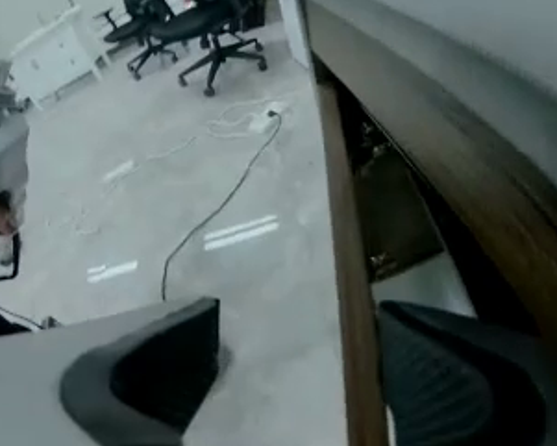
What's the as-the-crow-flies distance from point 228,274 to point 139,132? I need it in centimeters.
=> About 115.7 cm apart.
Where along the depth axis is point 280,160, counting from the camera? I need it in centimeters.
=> It's 109.6 cm away.
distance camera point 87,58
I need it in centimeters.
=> I'd estimate 256.0 cm.
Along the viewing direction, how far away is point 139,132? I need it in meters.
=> Close to 1.532 m.
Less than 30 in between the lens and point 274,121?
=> no
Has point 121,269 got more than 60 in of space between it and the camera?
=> no
